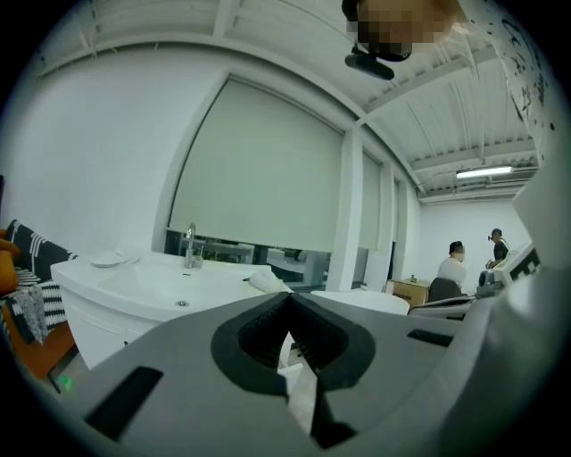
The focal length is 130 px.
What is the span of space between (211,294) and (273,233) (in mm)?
544

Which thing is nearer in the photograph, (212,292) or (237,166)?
(212,292)

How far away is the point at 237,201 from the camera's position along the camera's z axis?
0.87 m

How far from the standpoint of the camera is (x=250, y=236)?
886mm

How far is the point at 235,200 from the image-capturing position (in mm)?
863

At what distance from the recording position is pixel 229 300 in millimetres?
492

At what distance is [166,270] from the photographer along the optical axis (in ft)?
1.83

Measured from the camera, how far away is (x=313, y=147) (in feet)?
3.42

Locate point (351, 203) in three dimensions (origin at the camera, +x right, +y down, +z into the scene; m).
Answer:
(0.569, -0.201, 1.093)

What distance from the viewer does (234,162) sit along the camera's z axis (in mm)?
863

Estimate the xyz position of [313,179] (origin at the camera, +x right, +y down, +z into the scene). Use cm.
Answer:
(21.7, -37.8, 103.0)

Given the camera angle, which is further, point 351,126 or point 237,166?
point 351,126

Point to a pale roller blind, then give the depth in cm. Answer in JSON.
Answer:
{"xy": [260, 169], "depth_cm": 91.3}

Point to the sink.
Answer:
[151, 286]

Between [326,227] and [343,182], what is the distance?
46.5cm

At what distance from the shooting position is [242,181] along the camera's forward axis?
0.88 meters

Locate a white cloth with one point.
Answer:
(268, 284)

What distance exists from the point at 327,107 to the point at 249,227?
1461mm

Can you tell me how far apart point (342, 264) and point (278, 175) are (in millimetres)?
861

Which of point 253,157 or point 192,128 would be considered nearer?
point 192,128
